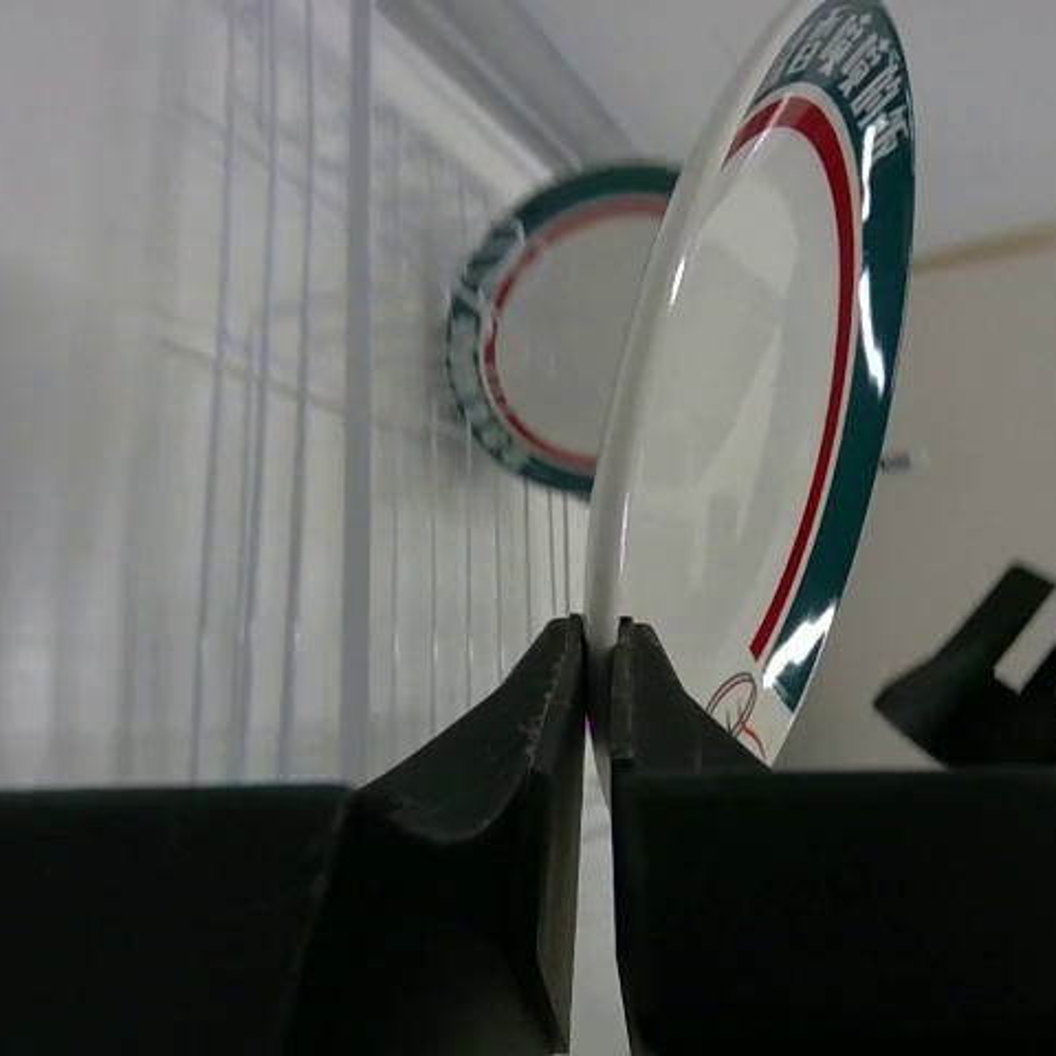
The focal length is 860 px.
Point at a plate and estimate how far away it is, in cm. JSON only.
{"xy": [546, 291], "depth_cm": 52.4}
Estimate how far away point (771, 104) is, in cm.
16.1
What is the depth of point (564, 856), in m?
0.09
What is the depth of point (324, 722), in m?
0.39
